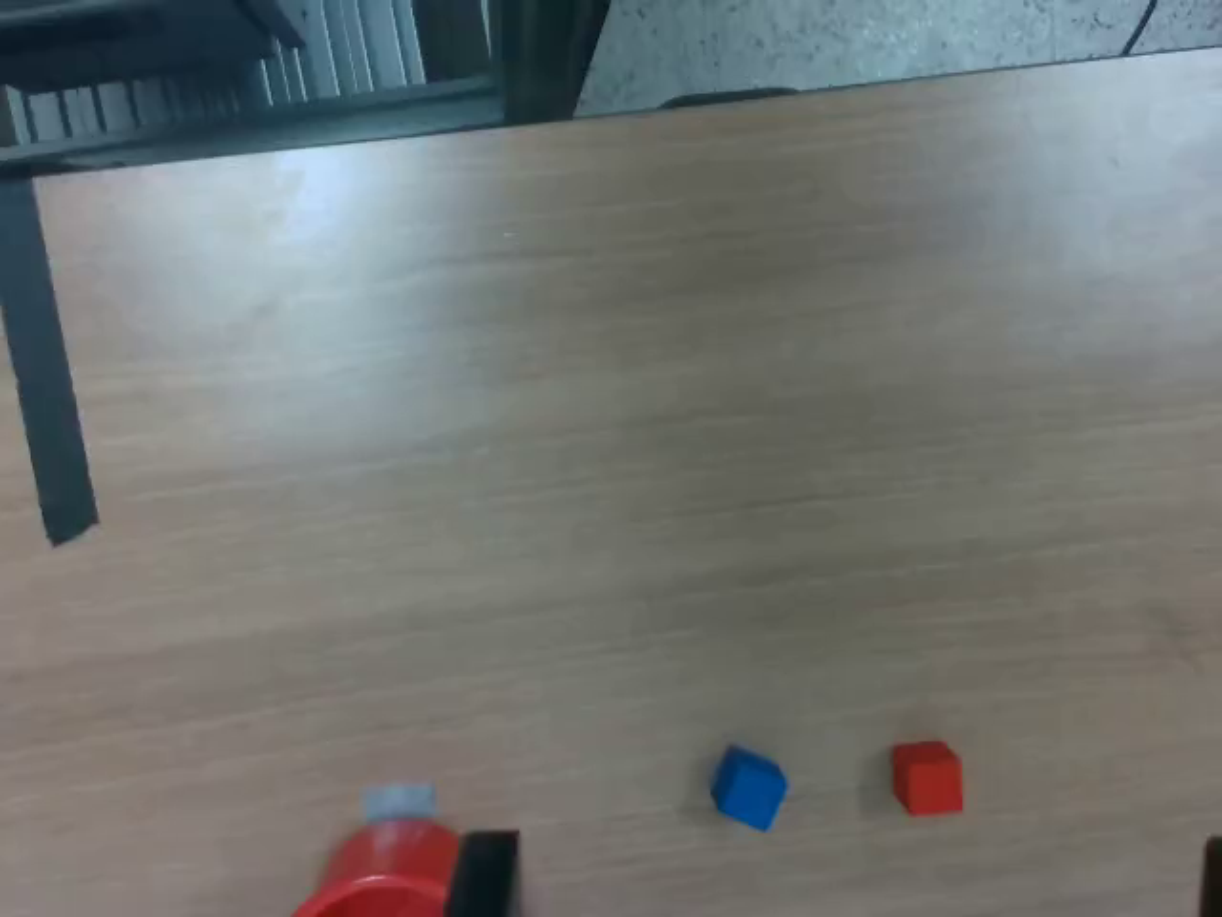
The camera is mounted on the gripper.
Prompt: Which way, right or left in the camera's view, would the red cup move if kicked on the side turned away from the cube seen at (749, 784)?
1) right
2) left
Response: 1)

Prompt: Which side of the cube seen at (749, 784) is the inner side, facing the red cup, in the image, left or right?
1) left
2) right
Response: 1)

